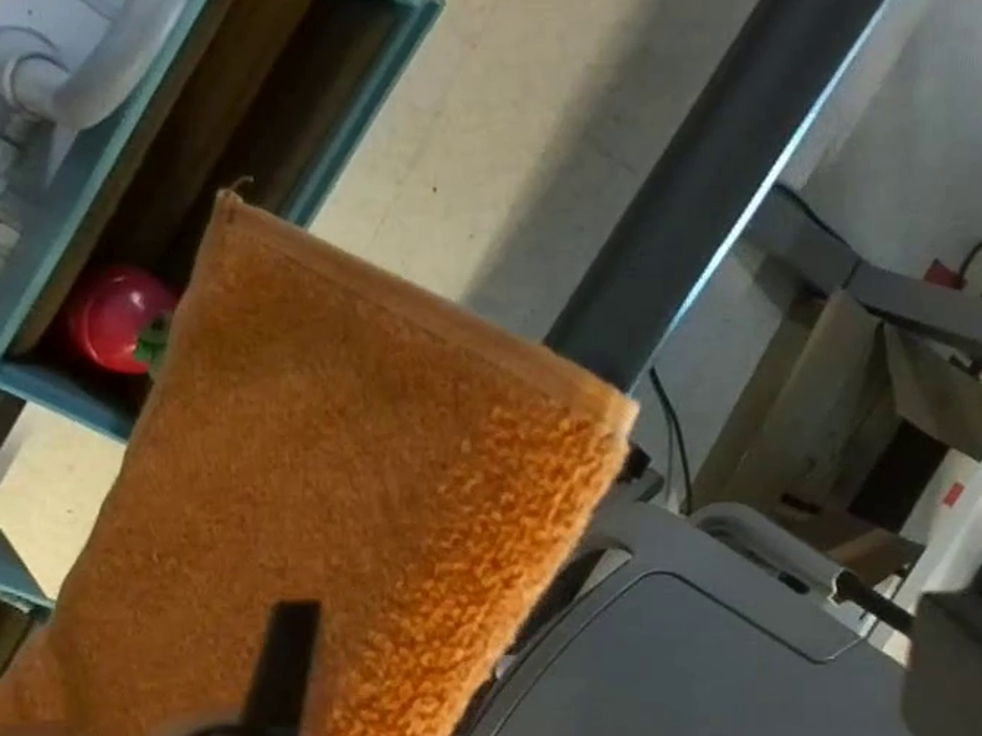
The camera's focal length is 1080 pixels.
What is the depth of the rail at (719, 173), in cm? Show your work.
Physical size ≈ 2.1 cm
Edge pixels: (670, 142), (763, 202)
Size in the image = √((763 - 670)² + (202 - 142)²) = 111 px
Distance from the camera = focal length × physical size / size in the image = 1080 × 2.1 / 111 = 20.4 cm
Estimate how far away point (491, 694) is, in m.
1.037
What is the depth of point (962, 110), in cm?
161.7
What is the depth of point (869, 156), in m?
1.567
